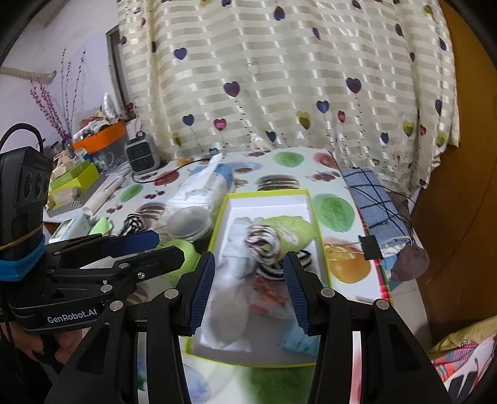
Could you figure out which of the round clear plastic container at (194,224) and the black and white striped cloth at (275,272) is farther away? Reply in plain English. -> Between the round clear plastic container at (194,224) and the black and white striped cloth at (275,272), the one lying at greater depth is the round clear plastic container.
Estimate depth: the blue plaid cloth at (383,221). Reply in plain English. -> The camera sees the blue plaid cloth at (383,221) at a depth of 0.51 metres.
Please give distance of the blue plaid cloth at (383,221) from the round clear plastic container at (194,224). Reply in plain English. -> Measured in 3D, the distance from the blue plaid cloth at (383,221) to the round clear plastic container at (194,224) is 0.58 metres.
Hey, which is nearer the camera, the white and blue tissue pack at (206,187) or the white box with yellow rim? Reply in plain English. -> Between the white and blue tissue pack at (206,187) and the white box with yellow rim, the lens is nearest to the white box with yellow rim.
